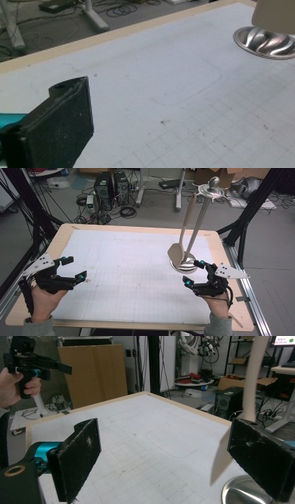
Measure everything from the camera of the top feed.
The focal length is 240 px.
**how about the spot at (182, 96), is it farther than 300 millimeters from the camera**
yes

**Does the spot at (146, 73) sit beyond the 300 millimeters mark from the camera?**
yes

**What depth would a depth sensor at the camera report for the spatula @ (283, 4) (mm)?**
422

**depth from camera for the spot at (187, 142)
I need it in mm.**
308

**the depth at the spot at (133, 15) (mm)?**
2189

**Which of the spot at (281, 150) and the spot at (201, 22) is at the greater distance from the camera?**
spot at (201, 22)

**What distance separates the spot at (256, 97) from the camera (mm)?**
373

